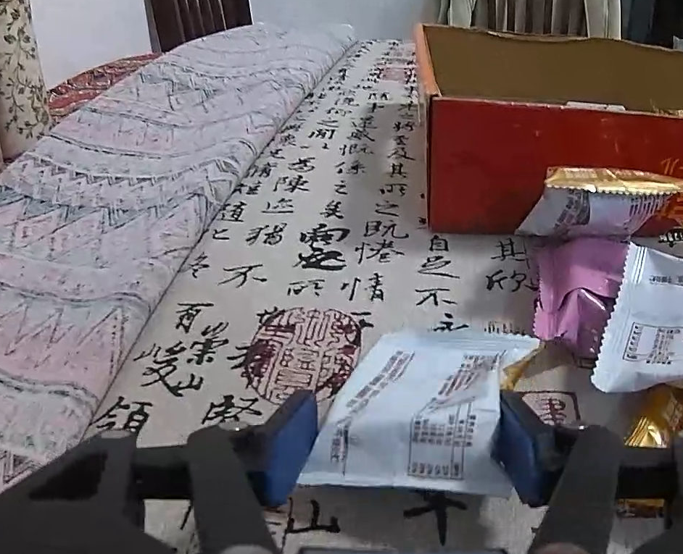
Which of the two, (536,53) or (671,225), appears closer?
(671,225)

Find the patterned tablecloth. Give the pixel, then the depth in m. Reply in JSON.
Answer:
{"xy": [298, 251], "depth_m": 0.263}

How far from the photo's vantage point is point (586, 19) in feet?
4.02

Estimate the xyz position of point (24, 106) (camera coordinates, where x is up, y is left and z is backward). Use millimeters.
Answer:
(149, 288, -408)

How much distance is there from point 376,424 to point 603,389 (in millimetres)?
79

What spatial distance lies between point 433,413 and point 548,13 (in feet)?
4.74

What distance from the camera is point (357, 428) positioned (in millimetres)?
133

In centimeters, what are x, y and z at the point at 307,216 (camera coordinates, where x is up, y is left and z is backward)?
(3.3, 1.8, -29.3)

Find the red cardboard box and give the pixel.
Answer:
(632,164)

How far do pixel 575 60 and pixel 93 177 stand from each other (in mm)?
391

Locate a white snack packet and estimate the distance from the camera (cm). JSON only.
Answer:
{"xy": [415, 414], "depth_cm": 13.3}

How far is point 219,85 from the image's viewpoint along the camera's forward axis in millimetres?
481

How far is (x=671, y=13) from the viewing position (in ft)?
8.77

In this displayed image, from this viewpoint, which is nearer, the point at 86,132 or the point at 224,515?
the point at 224,515

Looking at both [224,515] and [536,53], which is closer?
[224,515]

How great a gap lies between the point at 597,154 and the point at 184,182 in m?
0.23

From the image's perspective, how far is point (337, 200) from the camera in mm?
304

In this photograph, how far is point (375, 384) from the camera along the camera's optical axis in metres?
0.15

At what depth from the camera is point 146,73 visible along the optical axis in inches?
18.74

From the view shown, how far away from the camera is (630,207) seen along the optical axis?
197 mm
